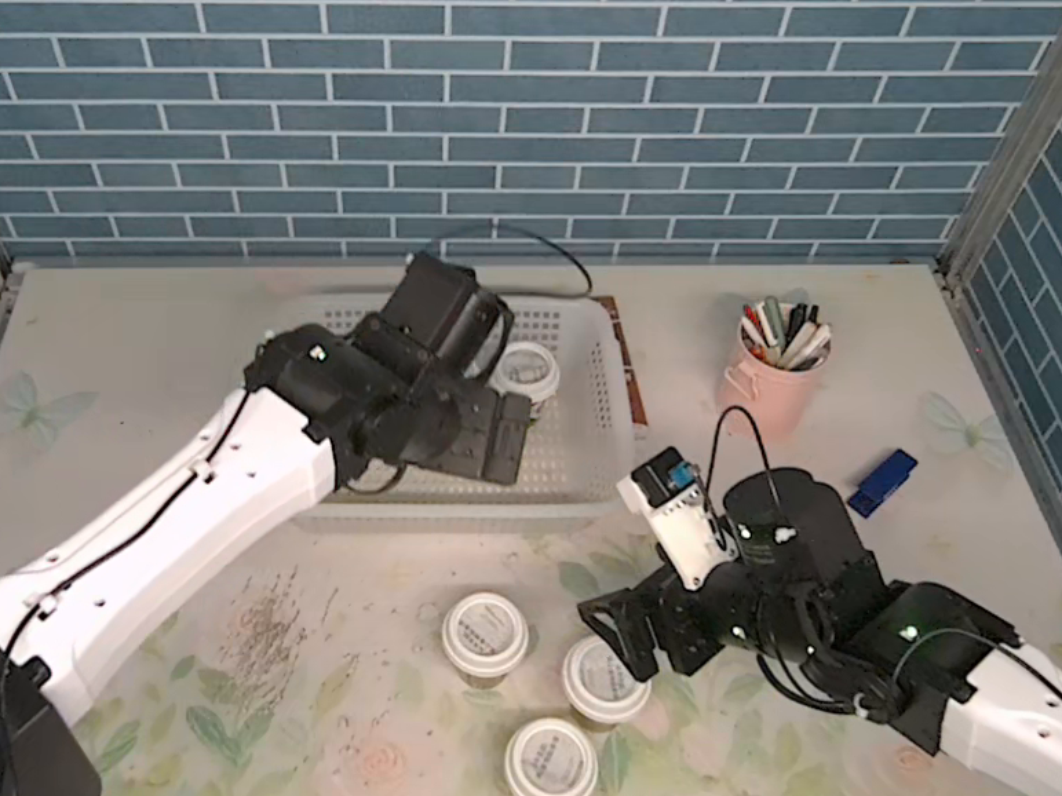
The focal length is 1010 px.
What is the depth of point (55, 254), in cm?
126.6
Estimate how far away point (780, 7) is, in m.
1.01
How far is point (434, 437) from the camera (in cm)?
66.1
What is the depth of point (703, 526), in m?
0.70
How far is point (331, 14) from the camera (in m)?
1.01
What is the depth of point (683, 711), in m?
0.89
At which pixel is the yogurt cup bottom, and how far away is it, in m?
(551, 765), 0.793 m
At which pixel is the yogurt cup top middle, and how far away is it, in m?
(482, 638), 0.863 m
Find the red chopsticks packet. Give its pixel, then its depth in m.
(637, 397), 1.091 m
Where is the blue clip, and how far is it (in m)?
(879, 485), 1.010 m
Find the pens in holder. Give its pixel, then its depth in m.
(789, 335), 1.039 m
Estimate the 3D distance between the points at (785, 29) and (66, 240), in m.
0.86
